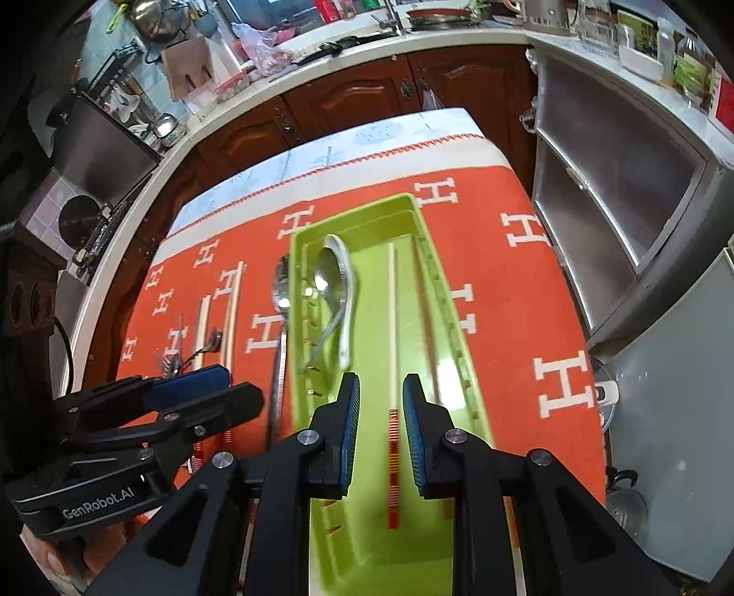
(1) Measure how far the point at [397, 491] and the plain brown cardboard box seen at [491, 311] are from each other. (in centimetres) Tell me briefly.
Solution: This photo doesn't show any plain brown cardboard box.
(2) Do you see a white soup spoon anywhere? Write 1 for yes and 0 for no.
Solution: 1
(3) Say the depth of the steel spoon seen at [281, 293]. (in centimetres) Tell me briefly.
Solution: About 26.2 cm from the camera.
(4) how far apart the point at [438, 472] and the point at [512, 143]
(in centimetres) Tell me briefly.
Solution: 100.1 cm
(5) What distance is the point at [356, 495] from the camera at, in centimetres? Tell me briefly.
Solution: Approximately 17.7 cm.
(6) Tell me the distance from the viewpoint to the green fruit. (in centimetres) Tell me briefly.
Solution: No green fruit in view, so I can't say.
